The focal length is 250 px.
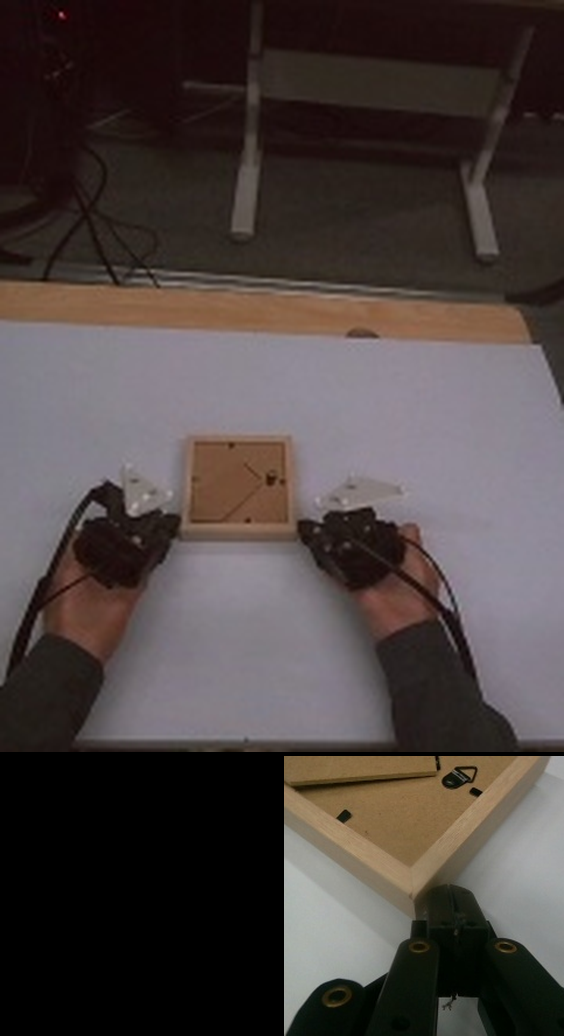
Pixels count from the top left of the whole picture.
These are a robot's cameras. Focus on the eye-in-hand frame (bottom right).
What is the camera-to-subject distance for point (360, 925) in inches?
4.60

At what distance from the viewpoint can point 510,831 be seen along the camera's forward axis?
14.0 centimetres

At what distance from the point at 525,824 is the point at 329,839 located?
0.105 meters

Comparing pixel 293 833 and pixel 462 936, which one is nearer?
pixel 462 936

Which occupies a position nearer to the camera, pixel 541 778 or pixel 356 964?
pixel 356 964

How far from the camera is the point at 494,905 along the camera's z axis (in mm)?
120

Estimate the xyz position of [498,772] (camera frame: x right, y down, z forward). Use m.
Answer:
(0.036, -0.060, 0.122)

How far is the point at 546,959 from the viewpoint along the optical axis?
0.108 metres

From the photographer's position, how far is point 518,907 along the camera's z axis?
0.120 m

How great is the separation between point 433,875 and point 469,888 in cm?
3.6

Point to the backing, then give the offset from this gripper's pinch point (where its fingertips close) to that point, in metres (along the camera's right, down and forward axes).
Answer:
(399, 820), offset (-0.019, -0.039, -0.002)

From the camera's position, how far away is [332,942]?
0.113m

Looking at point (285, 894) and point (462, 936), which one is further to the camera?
point (285, 894)

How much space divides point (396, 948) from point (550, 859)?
0.090m

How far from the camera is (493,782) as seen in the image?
11.4 centimetres

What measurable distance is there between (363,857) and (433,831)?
3.1 cm

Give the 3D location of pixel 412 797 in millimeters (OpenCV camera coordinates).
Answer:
(-5, -45, 116)

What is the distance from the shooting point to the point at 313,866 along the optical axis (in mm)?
132
